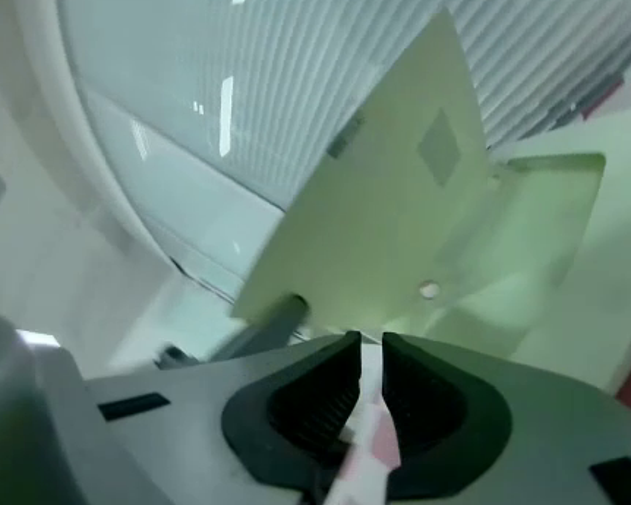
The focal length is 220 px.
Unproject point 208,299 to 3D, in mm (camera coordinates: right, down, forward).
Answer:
(-1714, 759, 3510)

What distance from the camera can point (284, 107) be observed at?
39.3 centimetres

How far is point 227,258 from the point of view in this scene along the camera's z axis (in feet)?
4.627

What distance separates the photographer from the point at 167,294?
334.7cm

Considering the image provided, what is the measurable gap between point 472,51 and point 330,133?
289mm

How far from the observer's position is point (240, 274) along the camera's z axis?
160.5cm

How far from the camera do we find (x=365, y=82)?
0.939 ft

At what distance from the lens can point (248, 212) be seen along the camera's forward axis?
79.5 centimetres

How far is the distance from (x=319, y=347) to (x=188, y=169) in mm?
871

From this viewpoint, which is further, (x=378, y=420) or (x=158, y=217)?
(x=158, y=217)

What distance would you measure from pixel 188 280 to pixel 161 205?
2.643 metres

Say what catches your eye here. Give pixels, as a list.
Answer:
- pale green card folder [598,246]

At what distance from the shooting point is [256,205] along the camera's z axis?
0.728 meters

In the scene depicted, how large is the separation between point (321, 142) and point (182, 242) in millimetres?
1664

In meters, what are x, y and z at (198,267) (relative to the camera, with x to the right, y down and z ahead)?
(-1.226, 0.169, 2.283)

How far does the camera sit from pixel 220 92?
1.397 feet

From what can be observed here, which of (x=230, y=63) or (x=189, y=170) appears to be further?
(x=189, y=170)

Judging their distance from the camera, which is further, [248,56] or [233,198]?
[233,198]
